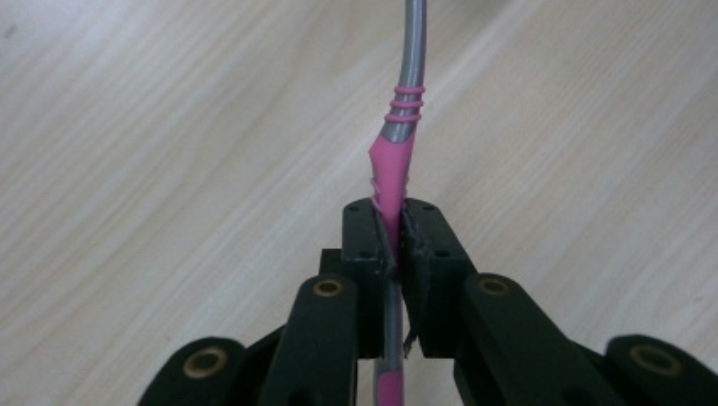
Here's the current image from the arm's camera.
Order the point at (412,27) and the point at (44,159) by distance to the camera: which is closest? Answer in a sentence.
The point at (412,27) is in front.
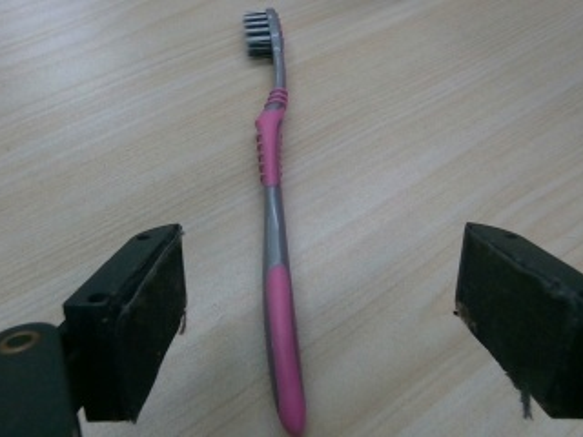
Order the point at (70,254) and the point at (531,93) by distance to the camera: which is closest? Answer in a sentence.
The point at (70,254) is in front.
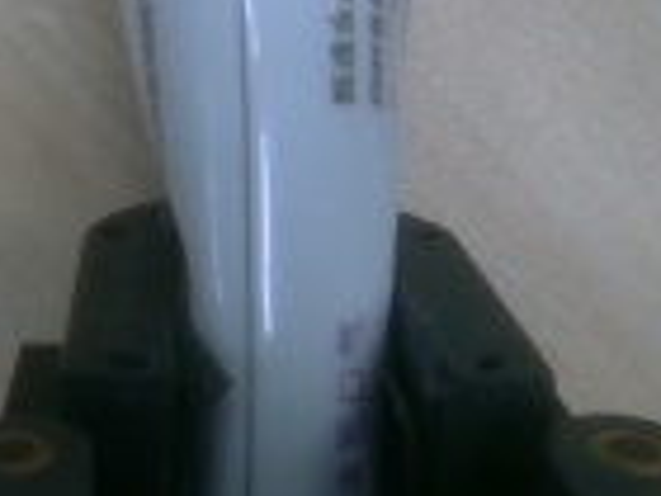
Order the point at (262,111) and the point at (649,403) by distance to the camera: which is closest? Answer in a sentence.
The point at (262,111) is in front.
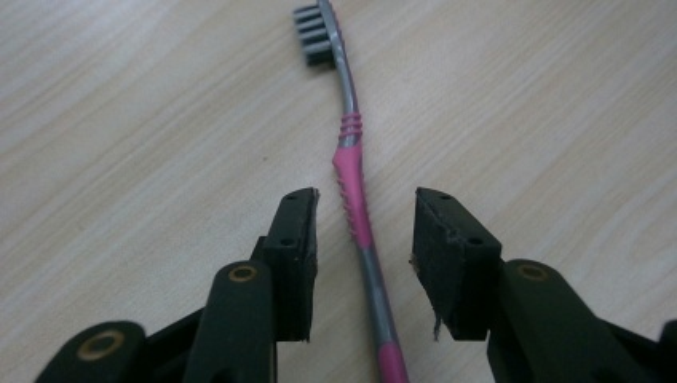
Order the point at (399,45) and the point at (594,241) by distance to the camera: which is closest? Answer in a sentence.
The point at (594,241) is in front.
